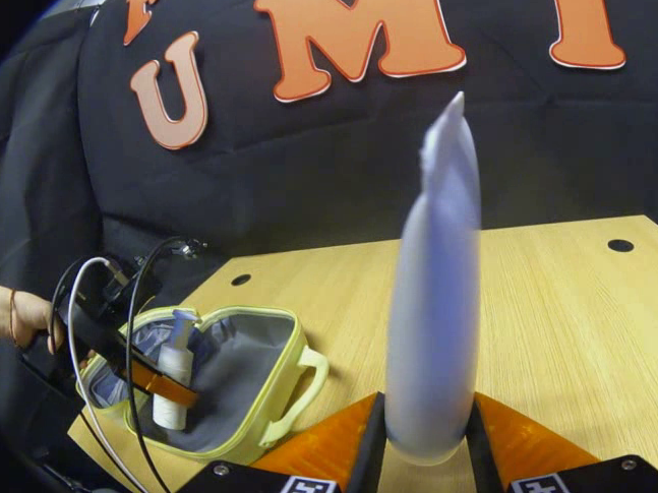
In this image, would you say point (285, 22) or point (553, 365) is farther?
point (285, 22)

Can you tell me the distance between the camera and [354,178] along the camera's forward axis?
0.655 meters

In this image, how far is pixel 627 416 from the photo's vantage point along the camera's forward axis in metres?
0.175

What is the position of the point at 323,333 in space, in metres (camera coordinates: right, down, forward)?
(-0.012, 0.153, 0.495)

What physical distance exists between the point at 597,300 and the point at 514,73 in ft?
1.507

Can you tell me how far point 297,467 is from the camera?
84 millimetres

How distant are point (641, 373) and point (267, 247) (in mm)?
811

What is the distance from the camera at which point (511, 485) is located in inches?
2.16

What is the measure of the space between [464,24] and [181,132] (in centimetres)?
65.1

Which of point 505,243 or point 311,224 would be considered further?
point 311,224

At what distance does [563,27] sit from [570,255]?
49.5 cm

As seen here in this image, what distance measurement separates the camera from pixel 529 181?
0.544 meters

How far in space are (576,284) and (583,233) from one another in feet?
0.655

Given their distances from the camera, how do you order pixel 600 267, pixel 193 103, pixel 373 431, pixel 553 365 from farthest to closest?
pixel 193 103, pixel 600 267, pixel 553 365, pixel 373 431

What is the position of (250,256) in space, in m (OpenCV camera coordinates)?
(-0.219, 0.030, 0.887)

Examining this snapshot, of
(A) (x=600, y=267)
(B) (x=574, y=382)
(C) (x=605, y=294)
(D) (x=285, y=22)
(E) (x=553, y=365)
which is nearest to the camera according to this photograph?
(B) (x=574, y=382)

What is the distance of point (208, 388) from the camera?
433 mm

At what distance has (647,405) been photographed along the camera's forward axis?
0.171 metres

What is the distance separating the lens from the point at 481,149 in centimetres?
53.9

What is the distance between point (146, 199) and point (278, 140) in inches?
18.90

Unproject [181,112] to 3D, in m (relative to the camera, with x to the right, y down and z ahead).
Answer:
(-0.372, -0.349, 0.659)

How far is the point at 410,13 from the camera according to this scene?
41.7 centimetres

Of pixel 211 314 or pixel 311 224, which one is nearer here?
pixel 211 314
